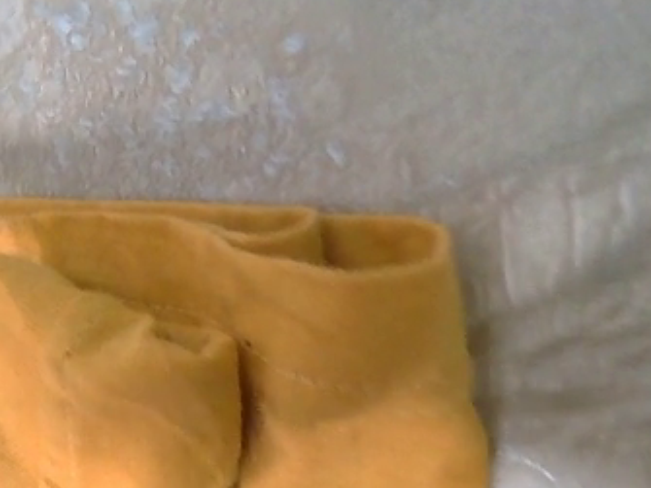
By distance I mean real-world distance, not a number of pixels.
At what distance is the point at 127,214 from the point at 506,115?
0.189 feet

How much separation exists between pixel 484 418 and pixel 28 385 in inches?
2.66

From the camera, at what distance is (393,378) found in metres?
0.096

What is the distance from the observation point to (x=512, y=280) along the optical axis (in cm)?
10.1

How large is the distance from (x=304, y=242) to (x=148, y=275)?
2.5 cm

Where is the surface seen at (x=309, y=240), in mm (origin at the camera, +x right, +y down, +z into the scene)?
(-2, 0, 107)

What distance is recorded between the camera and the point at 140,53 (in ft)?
0.399

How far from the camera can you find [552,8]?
93 mm

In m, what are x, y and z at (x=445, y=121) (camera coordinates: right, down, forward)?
(0.015, -0.016, 0.101)

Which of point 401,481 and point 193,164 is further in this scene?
point 193,164

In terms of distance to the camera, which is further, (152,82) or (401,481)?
(152,82)

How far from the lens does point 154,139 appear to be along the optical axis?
0.124 metres

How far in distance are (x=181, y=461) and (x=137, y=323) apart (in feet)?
0.067

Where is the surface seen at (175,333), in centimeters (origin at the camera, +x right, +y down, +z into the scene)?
(-2.1, 1.3, 10.7)

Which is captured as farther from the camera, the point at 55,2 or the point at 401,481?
the point at 55,2

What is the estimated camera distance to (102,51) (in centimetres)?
12.5

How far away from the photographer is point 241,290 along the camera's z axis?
102 millimetres

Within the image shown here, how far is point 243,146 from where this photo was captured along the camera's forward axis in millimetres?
116

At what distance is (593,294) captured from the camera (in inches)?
3.82

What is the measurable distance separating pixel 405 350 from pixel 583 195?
2.8cm

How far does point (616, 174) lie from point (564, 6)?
0.020 meters
